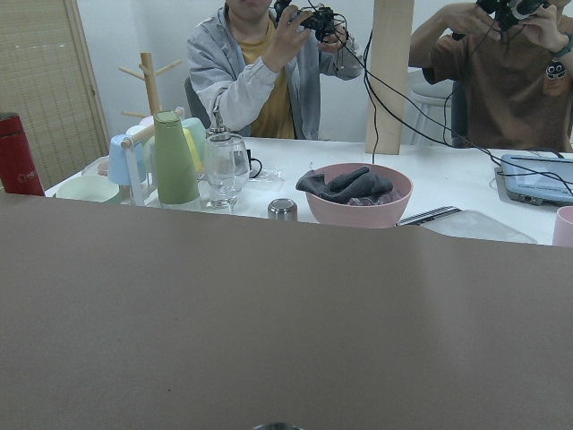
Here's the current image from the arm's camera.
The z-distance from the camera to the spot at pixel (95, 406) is 0.353 m.
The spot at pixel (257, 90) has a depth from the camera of 1.146 m.
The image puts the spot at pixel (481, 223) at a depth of 0.740 m.
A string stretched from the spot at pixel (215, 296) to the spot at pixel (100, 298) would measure 0.132 m.
